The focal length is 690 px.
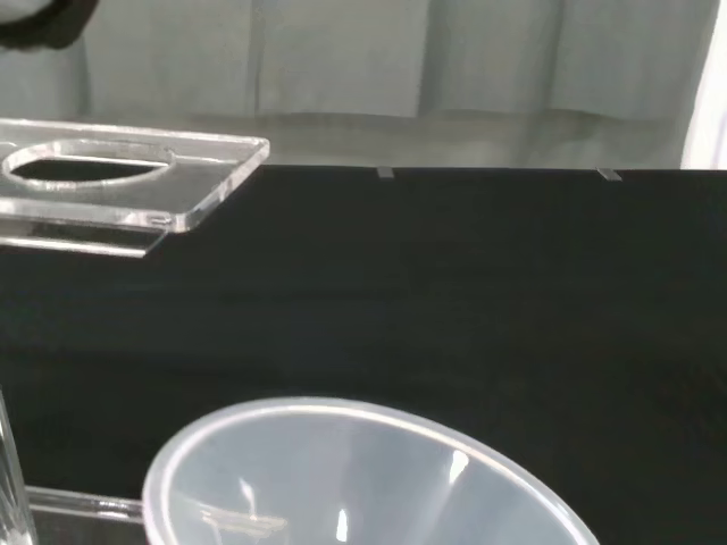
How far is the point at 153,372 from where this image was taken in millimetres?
435

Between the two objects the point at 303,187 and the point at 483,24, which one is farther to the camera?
the point at 483,24

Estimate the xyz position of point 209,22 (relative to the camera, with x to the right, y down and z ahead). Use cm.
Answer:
(-21.7, -34.9, 96.7)

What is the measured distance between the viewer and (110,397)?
1.349ft

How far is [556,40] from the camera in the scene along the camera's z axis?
102.2 centimetres

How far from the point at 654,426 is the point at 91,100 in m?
0.905

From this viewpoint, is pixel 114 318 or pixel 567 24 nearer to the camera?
pixel 114 318

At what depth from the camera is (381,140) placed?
1053mm

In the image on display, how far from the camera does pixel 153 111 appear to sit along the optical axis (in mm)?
1021

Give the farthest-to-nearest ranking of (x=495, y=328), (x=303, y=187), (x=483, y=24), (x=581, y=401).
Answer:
(x=483, y=24) → (x=303, y=187) → (x=495, y=328) → (x=581, y=401)

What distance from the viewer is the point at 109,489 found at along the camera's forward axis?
1.132ft

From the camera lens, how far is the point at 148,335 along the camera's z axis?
474mm

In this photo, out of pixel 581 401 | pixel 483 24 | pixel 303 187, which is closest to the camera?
pixel 581 401

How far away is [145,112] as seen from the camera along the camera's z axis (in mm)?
1023

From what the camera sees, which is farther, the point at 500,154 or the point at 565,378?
the point at 500,154

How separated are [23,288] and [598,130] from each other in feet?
2.802

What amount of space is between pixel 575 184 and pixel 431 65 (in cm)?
34.4

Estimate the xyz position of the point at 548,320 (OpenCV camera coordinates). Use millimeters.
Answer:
(131, 34, 503)

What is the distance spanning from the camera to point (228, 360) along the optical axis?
0.448m

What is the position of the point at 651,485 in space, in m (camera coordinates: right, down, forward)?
(0.144, 0.108, 0.355)

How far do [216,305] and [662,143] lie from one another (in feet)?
2.695

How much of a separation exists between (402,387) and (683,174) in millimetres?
557

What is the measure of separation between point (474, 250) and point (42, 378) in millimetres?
357
